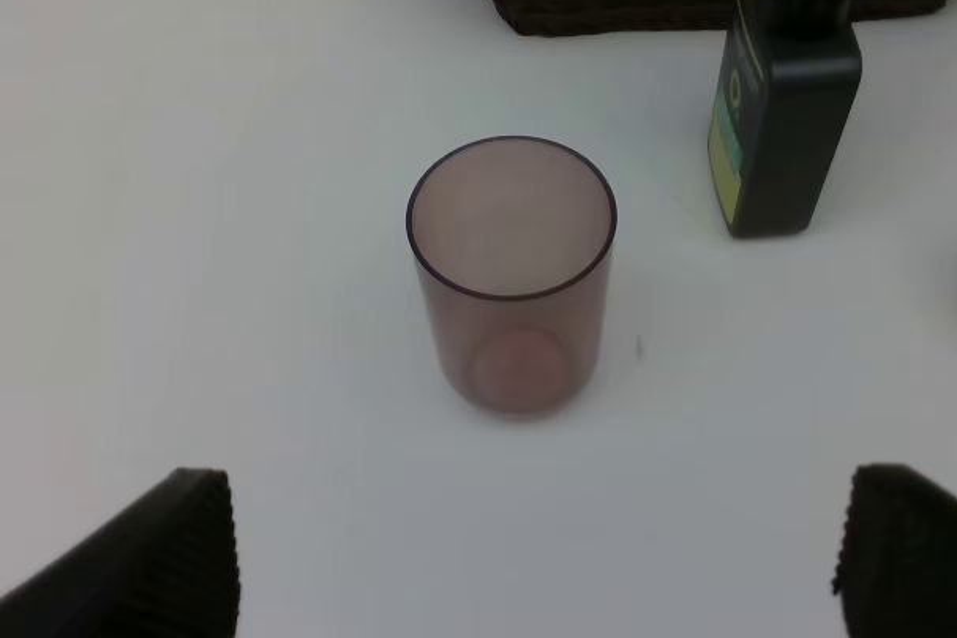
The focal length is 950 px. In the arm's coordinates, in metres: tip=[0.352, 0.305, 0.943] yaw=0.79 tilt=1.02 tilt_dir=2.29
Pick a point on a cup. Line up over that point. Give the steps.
Cup: at (514, 308)
Spot straight below the gripper: below the image
Error right in the image ≈ 0.014 m
Error up in the image ≈ 0.122 m
Image right, in the arm's axes = (cos(yaw), sin(yaw)) = (cos(0.79), sin(0.79)) = (0.704, 0.710)
Image up, in the arm's axes = (-sin(yaw), cos(yaw)) = (-0.710, 0.704)
Move = error right × image right + error up × image up = 0.014 × (0.704, 0.710) + 0.122 × (-0.710, 0.704) = (-0.077, 0.096) m
Target = tip + move = (0.352, 0.305) + (-0.077, 0.096) = (0.275, 0.401) m
Distance to move = √((-0.077)² + 0.096²) = 0.123 m
Lined up to begin with (within 0.02 m)? 0.123 ≥ 0.02, so no
